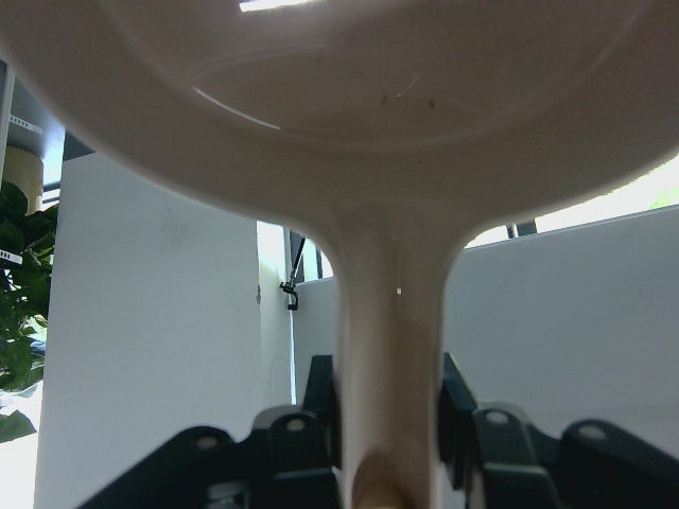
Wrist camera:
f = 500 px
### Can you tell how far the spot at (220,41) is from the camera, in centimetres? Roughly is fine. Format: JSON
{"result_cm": 18}

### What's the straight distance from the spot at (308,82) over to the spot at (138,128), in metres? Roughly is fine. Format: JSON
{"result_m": 0.06}

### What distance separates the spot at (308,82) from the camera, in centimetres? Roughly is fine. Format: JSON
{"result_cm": 19}

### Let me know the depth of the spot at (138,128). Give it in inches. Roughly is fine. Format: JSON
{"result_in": 6}

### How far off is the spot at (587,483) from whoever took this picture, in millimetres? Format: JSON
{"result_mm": 99}

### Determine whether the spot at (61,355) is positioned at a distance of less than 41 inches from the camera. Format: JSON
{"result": false}

